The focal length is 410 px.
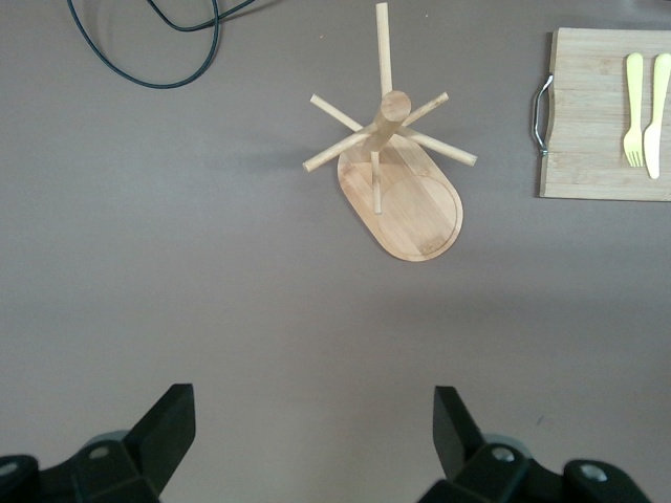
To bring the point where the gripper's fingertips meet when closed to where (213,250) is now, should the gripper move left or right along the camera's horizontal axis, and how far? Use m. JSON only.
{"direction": "left", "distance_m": 0.182}

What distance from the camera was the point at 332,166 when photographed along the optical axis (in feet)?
2.002

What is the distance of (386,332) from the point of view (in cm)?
63.9

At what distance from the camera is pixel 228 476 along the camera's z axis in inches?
26.08

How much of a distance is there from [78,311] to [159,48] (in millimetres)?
418

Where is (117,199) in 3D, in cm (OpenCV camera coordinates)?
(-33.5, -8.6, 61.2)

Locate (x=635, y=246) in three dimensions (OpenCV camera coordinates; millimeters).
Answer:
(463, -15, 627)

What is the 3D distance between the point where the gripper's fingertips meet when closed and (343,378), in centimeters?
50.0

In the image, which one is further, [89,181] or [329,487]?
[329,487]

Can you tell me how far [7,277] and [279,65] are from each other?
20.72 inches

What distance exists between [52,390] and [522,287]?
0.762m

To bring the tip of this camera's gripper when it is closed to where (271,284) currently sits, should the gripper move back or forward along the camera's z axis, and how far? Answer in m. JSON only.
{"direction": "forward", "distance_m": 0.464}

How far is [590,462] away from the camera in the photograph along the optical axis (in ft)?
0.328

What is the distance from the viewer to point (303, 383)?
646mm

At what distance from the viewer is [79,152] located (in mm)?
603

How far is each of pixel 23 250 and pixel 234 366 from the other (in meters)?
0.367

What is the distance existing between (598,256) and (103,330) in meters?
0.783

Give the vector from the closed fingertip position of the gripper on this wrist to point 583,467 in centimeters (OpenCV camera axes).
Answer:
(7.0, -1.0, -6.6)

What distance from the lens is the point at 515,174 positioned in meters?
0.614

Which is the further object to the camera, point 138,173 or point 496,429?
point 496,429

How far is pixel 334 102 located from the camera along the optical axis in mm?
600

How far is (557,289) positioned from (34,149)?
2.710 feet

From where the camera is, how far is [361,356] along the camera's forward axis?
64.3cm

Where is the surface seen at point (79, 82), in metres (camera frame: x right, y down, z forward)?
(-0.382, -0.256, 0.592)
